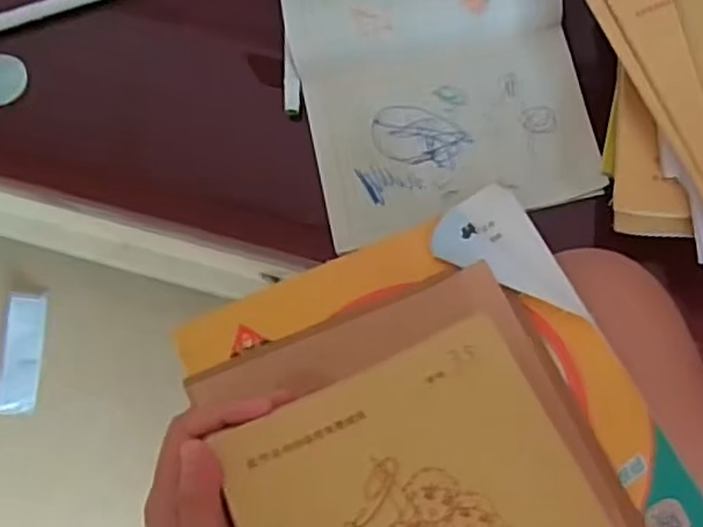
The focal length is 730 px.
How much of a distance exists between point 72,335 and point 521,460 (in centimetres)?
88.5

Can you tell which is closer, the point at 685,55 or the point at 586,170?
the point at 685,55

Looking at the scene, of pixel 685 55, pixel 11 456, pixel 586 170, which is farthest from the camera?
pixel 11 456

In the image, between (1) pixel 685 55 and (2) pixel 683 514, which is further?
(1) pixel 685 55

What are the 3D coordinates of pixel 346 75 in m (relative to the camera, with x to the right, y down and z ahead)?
(0.002, -0.144, 0.584)

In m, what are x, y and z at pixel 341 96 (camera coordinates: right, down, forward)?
(-0.003, -0.128, 0.585)

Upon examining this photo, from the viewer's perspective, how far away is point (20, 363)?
42.59 inches

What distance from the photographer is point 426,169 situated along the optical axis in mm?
567

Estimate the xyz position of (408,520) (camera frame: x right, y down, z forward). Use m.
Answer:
(0.027, 0.118, 0.325)

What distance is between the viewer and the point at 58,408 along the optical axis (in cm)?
106.7

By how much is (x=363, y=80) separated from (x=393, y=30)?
45 millimetres

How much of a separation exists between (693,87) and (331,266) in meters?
0.265

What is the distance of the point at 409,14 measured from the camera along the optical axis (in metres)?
0.579

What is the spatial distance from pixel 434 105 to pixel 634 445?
0.328 m

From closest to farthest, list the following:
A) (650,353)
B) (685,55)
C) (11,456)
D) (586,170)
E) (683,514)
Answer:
(683,514) < (650,353) < (685,55) < (586,170) < (11,456)

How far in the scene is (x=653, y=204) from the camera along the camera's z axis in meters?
0.482

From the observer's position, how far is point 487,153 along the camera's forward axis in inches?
22.10

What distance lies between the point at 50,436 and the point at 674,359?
904 millimetres

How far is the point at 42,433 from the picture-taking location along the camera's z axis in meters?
1.059

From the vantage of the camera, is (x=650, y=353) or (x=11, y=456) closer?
(x=650, y=353)

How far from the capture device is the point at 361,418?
35.0 centimetres

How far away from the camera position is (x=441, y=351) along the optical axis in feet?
1.166
